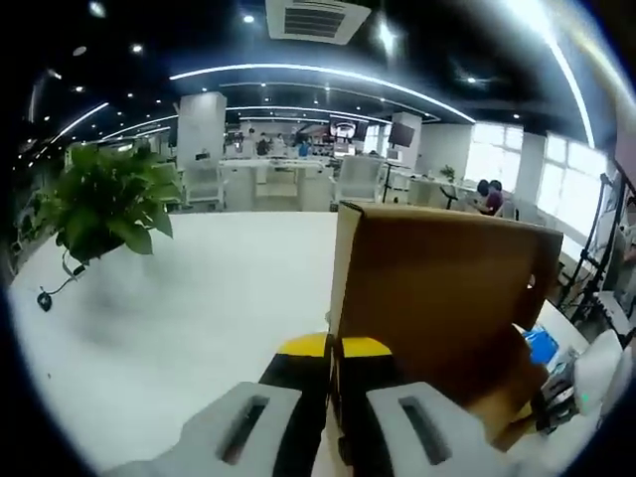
Depth comparison between the point at 468,134 and the point at 448,145: which is farther?
A. the point at 448,145
B. the point at 468,134
Answer:
A
Depth comparison between the point at 376,198 and the point at 231,209: which is farther?
A. the point at 231,209
B. the point at 376,198
Answer:
A
Depth comparison between the point at 397,173 and the point at 324,205: which is farther?
A. the point at 324,205
B. the point at 397,173
Answer:
B
depth of the point at 371,66
A. 2.69 m
B. 5.30 m
Answer:
A
